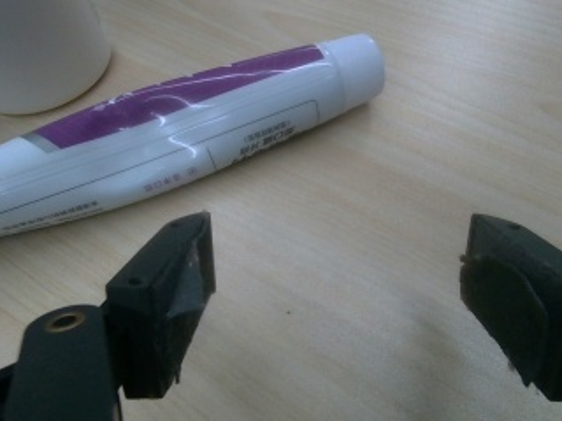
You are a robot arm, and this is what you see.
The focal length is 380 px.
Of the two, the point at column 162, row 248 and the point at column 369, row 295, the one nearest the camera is the point at column 162, row 248.
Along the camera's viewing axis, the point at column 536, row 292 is 66 millimeters out.
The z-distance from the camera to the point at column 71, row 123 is 133 millimeters.
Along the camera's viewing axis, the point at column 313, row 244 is 136 millimeters out.
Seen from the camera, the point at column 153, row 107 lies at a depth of 137 millimeters.
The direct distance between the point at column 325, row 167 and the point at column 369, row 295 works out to 55 millimeters.
